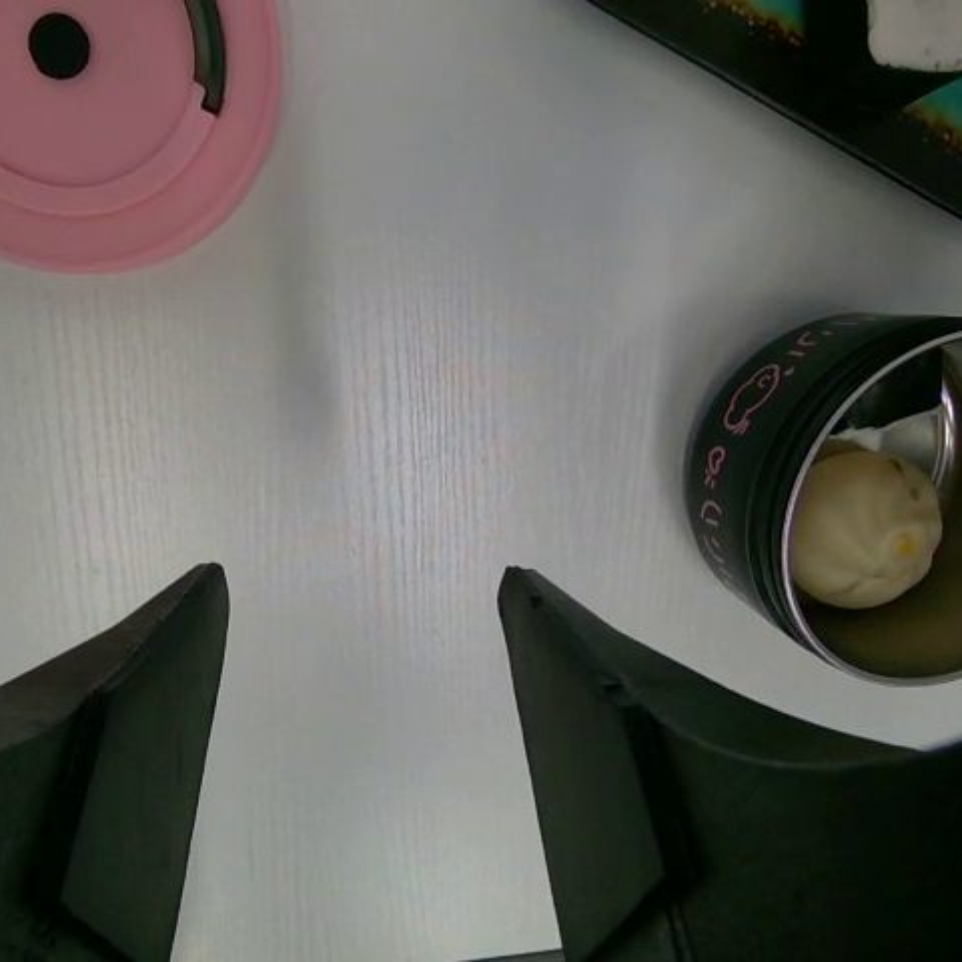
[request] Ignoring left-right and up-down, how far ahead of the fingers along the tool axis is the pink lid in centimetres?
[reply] 13.8 cm
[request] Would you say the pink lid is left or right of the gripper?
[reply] left
